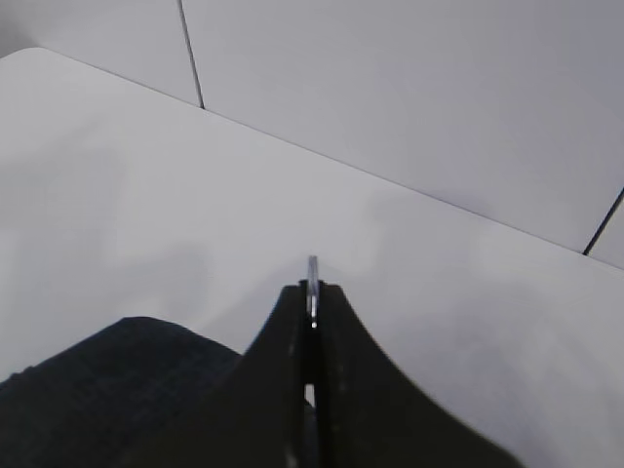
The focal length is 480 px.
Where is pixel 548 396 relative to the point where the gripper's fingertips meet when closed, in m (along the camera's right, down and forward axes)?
(0.149, 0.088, 0.182)

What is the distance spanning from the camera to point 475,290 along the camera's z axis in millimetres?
360

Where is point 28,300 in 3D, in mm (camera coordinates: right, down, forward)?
(-214, 63, 362)

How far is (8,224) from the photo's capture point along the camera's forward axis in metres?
0.414

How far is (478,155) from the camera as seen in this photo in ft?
1.250

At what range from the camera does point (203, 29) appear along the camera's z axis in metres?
0.461

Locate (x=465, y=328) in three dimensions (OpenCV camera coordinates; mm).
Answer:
(107, 79, 338)

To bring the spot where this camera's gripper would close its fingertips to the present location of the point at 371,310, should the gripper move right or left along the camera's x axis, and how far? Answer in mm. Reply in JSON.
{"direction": "right", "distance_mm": 44}

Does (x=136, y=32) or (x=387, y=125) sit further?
(x=136, y=32)

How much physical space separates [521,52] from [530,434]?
0.783ft

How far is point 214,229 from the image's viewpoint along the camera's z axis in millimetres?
411

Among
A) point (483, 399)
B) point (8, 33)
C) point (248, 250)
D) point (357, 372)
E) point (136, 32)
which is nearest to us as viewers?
point (357, 372)

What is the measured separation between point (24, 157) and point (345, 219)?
0.327 meters

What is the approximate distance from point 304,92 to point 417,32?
12.7 centimetres

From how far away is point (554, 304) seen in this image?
1.145 feet

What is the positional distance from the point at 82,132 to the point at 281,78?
0.229 meters

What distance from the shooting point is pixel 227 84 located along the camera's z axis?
490mm

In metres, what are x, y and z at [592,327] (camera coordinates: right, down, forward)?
(0.194, 0.077, 0.336)

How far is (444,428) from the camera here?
0.209 ft

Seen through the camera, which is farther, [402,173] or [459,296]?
[402,173]

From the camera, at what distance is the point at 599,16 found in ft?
0.911

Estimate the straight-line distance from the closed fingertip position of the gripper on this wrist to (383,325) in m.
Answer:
0.233

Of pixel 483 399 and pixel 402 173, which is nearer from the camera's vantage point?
pixel 483 399

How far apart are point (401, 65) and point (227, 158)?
197mm

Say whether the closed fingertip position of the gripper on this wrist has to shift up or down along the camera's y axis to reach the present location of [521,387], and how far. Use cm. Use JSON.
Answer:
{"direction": "down", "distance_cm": 8.4}

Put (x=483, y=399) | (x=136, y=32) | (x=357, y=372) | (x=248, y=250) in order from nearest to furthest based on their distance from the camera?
(x=357, y=372)
(x=483, y=399)
(x=248, y=250)
(x=136, y=32)

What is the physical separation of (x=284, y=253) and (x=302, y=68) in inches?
6.46
